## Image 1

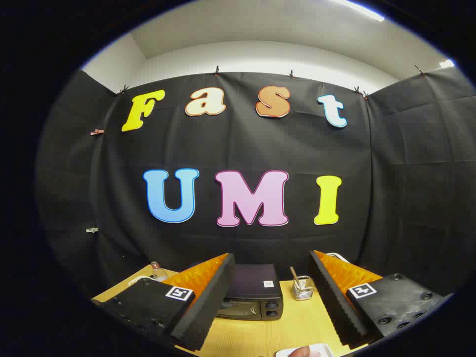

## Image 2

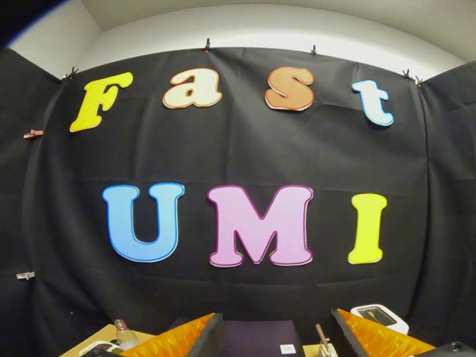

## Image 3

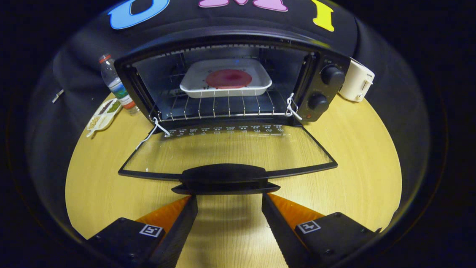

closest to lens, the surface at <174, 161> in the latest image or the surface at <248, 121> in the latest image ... The surface at <174, 161> in the latest image.
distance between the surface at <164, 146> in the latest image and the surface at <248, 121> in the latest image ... 6.5 in.
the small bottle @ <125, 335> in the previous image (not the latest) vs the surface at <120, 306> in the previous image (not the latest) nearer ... The small bottle @ <125, 335> in the previous image (not the latest).
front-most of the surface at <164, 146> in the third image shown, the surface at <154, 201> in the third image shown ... The surface at <154, 201> in the third image shown.
